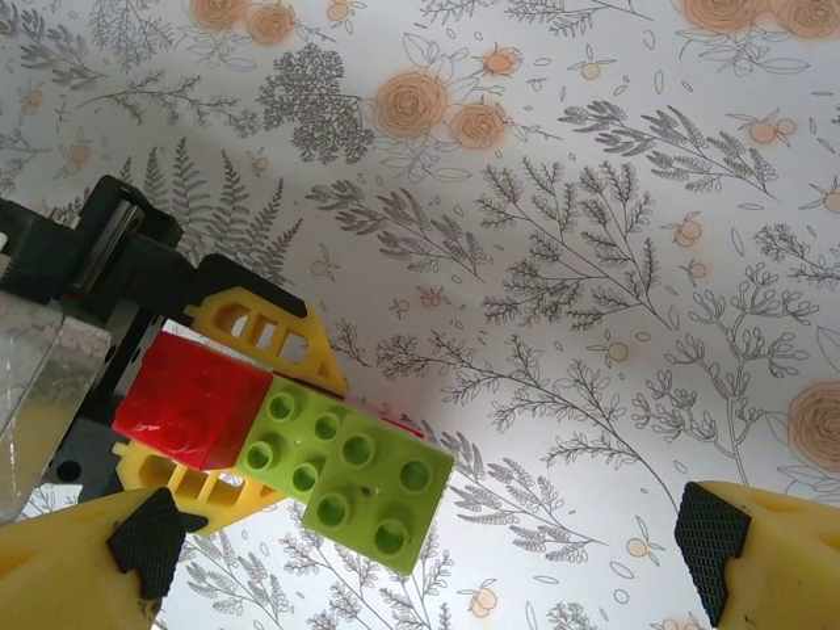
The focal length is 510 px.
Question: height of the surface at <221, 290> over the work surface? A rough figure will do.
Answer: 112 mm

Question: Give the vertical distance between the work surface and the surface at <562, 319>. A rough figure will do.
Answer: 0 mm

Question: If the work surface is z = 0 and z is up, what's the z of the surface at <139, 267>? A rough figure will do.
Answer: 127 mm

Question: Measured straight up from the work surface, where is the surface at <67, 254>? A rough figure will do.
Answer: 136 mm

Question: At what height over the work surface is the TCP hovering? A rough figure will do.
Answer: 163 mm

